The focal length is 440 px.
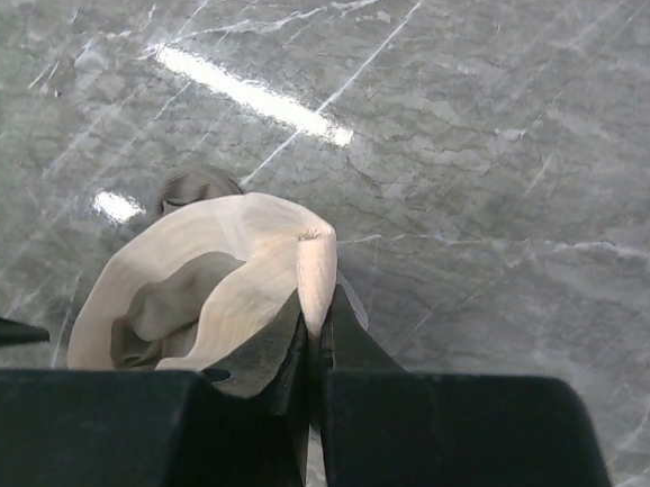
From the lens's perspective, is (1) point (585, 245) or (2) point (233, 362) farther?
(1) point (585, 245)

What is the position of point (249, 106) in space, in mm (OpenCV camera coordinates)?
(-49, -89, 286)

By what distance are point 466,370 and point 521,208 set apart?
0.344 feet

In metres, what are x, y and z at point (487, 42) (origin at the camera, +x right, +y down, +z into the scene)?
(0.096, -0.119, 0.257)

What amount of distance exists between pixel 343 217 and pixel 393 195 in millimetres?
34

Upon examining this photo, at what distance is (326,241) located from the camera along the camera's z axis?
126 mm

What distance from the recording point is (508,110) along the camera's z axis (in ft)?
0.845

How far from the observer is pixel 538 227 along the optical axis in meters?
0.259

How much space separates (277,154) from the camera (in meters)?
0.285

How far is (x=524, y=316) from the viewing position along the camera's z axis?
264mm

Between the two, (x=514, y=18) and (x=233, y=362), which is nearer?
(x=233, y=362)

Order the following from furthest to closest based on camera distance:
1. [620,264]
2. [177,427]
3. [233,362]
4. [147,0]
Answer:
[147,0] → [620,264] → [233,362] → [177,427]

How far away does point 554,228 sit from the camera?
25.7 cm

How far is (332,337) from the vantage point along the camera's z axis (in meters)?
0.096

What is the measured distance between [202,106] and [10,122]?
0.148m

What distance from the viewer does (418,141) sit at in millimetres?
268

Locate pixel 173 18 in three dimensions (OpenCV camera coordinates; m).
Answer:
(-0.100, -0.149, 0.291)

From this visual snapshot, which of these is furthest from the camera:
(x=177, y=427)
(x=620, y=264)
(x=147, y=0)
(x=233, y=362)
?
(x=147, y=0)

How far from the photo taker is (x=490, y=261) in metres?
0.265

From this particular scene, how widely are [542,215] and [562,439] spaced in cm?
25.6

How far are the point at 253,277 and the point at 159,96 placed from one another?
182mm

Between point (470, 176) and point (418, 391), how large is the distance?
0.250 m
